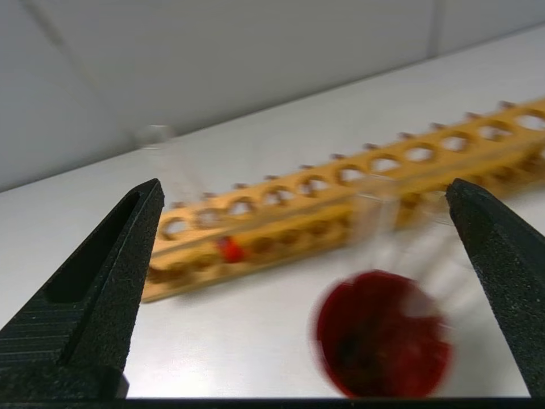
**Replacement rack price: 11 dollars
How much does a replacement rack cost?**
11 dollars

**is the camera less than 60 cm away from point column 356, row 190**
yes

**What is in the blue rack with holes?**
The rack is yellowish-brown, not blue.

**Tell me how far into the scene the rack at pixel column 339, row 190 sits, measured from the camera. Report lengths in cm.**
29 cm

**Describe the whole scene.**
Two black gripper fingers frame a white surface in front of a pale grey wall. A long yellowish-brown rack with rows of holes runs diagonally across it, with a clear upright object near its left end. In front of the rack are a round dark red object and some blurry clear tube-like shapes.

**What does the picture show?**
A blurry wrist-camera view shows a yellowish-brown rack with round holes, some clear tube-like objects and a round dark red object on a white surface.

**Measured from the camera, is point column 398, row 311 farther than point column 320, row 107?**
no

